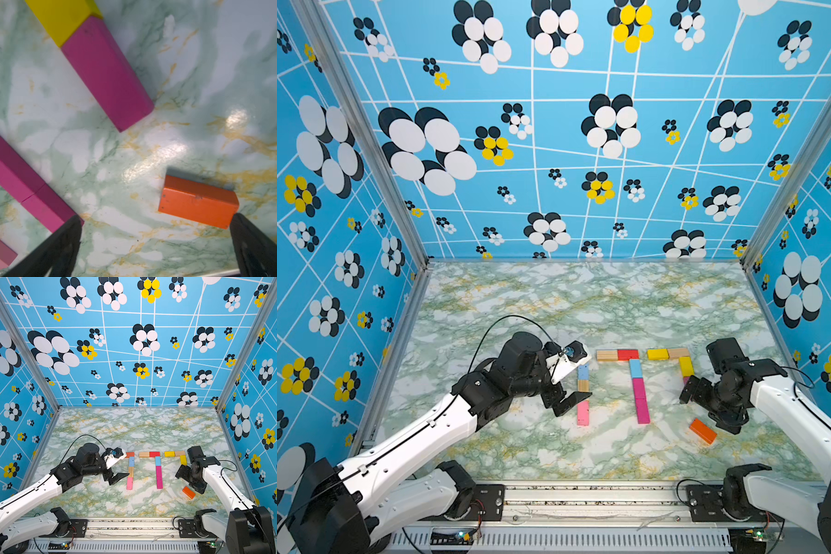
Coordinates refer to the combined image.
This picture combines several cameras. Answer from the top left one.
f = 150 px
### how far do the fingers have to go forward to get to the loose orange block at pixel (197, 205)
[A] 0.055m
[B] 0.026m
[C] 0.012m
[B]

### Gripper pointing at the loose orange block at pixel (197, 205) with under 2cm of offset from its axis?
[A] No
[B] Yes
[A]

